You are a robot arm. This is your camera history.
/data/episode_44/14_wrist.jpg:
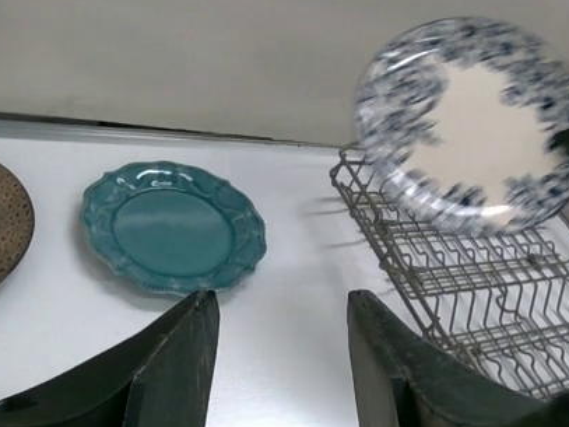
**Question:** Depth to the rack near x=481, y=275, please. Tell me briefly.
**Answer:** Around 74.0 cm.

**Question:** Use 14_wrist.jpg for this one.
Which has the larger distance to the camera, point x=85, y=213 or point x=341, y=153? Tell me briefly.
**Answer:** My answer is point x=341, y=153.

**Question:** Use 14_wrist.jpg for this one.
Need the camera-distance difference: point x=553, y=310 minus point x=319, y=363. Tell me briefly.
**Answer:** It's 18.0 cm farther away.

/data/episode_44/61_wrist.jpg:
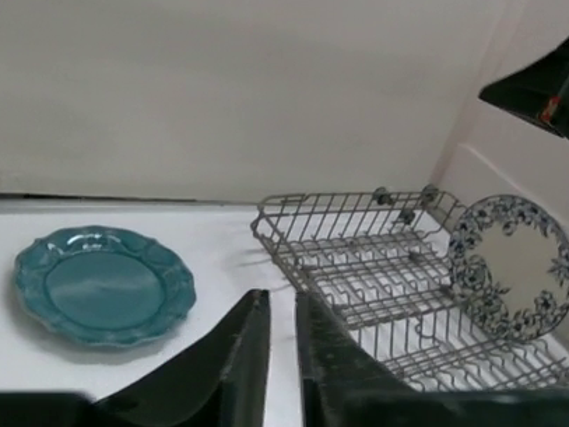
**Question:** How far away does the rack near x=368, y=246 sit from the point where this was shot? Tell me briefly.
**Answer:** It's roughly 92.3 cm from the lens.

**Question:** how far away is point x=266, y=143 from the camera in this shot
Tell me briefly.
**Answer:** 90.6 cm.

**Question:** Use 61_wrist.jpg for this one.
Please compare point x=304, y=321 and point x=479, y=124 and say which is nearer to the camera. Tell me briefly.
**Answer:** Closer: point x=304, y=321

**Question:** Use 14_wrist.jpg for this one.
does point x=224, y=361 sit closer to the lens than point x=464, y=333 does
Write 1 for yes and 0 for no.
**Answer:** 1

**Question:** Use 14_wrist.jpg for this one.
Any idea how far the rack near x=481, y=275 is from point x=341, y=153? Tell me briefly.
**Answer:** Estimated: 25.9 cm.

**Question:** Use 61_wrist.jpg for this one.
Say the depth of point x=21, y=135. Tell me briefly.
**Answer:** I'd estimate 71.8 cm.

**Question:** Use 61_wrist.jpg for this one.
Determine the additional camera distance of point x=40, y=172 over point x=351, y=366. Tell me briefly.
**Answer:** My estimate is 66.9 cm.

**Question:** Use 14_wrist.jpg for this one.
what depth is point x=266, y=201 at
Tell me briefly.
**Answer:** I'd say 71.8 cm.

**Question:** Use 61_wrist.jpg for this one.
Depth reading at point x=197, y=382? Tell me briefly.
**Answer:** I'd say 8.3 cm.

